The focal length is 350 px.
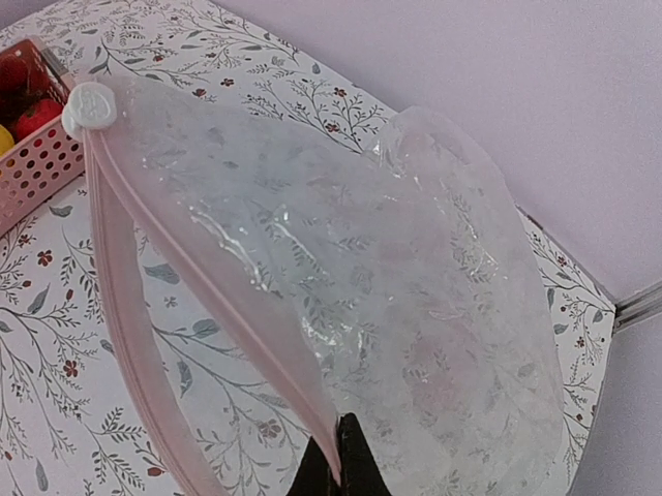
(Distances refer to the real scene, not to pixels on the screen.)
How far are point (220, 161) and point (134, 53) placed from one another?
241 millimetres

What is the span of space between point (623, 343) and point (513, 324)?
0.820 feet

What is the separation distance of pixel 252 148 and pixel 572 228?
0.427 m

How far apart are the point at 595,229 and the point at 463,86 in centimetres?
26.0

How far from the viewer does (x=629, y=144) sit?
11.40 inches

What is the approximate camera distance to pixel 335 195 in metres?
0.367

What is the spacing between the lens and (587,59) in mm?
268

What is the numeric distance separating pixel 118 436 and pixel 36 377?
0.085 meters

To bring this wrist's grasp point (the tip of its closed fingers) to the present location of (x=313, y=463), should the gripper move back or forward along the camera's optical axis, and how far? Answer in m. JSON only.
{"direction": "back", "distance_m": 0.027}

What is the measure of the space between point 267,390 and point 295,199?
190 mm

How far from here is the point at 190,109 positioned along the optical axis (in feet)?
1.257

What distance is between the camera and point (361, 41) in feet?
1.381

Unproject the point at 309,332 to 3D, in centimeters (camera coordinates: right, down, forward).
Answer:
(-1.9, 7.3, 29.1)

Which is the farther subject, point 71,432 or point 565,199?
point 565,199

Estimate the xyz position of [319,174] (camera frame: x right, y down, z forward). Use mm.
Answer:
(-14, -76, 372)

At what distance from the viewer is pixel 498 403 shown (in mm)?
284

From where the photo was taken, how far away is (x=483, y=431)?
26.6cm

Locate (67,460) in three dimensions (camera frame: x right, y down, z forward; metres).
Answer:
(-0.197, 0.160, 0.176)

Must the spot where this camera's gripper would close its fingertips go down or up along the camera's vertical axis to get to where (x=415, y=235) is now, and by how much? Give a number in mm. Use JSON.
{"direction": "up", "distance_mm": 63}

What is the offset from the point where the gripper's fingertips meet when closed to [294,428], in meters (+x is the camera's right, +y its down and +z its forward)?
(-0.030, 0.084, 0.145)

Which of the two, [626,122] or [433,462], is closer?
[433,462]

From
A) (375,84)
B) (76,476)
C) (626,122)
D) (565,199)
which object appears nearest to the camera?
(76,476)

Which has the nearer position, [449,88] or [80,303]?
[80,303]

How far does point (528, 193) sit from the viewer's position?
421 millimetres

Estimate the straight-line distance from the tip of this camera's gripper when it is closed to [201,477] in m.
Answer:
0.189

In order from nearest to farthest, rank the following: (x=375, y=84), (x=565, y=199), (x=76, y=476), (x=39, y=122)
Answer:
(x=76, y=476) < (x=39, y=122) < (x=565, y=199) < (x=375, y=84)

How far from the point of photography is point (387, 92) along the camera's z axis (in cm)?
45.3
